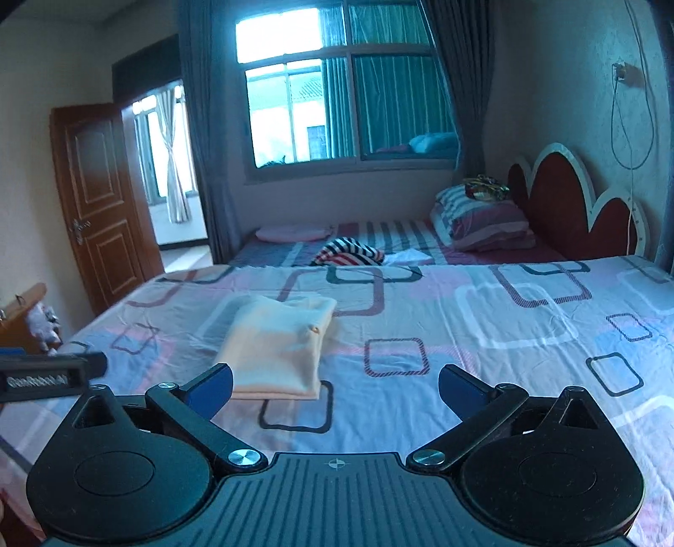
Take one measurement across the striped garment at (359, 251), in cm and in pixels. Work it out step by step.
Physical size ≈ 28.8 cm
Endpoints: (320, 251), (383, 252)
Apparent size = √((383 − 320)² + (252 − 251)²) = 63 px
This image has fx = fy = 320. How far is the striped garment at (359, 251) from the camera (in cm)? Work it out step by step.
Depth = focal length × physical size / apparent size = 320 × 28.8 / 63 = 146.3 cm
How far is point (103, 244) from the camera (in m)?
2.053
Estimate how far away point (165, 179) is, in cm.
376.1
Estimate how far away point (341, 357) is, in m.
0.541
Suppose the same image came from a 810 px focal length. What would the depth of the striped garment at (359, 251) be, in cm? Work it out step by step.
Depth = focal length × physical size / apparent size = 810 × 28.8 / 63 = 370.3 cm
